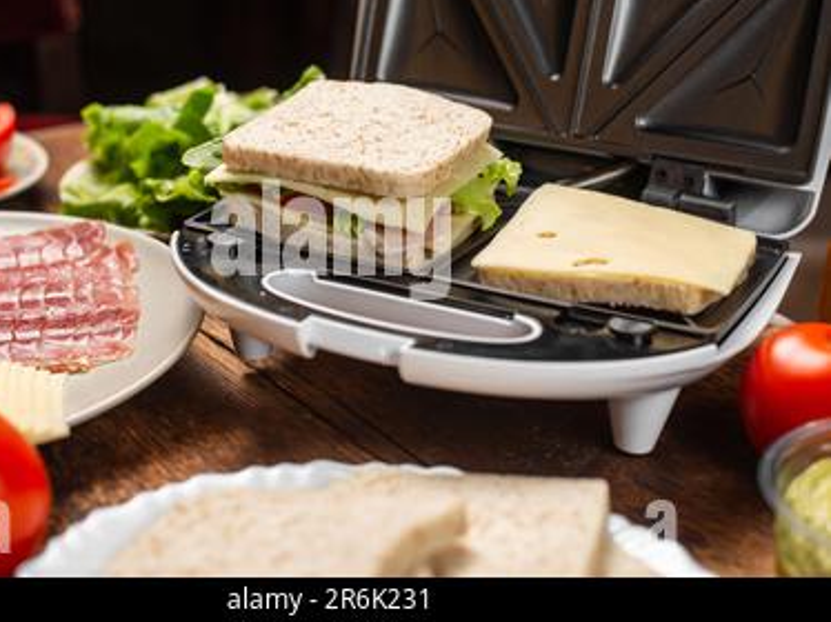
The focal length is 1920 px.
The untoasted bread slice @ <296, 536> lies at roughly 64.5 cm from the camera.
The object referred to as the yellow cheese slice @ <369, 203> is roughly 12.1 cm long.
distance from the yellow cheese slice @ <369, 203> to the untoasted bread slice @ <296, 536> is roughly 19.4 cm
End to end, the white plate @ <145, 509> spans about 24.2 cm.
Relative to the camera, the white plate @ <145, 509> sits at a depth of 69.5 cm.
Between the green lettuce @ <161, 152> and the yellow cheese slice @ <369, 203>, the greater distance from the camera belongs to the green lettuce.
